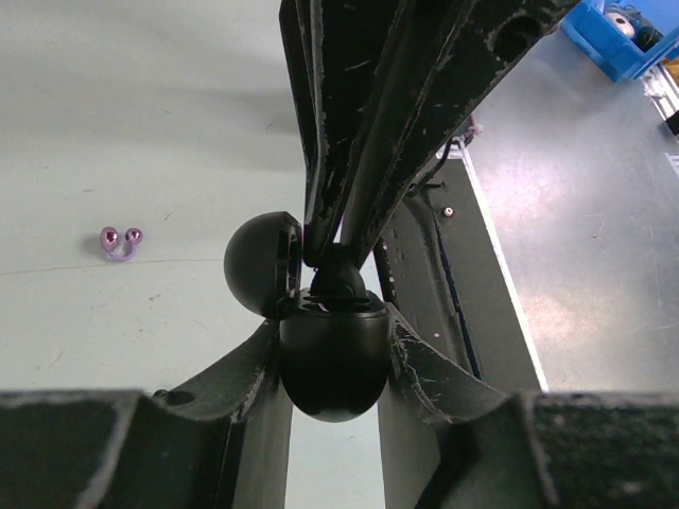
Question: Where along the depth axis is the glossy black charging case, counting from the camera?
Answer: 91 mm

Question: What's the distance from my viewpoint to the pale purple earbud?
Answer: 346 mm

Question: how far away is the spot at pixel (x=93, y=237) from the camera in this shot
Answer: 347 mm

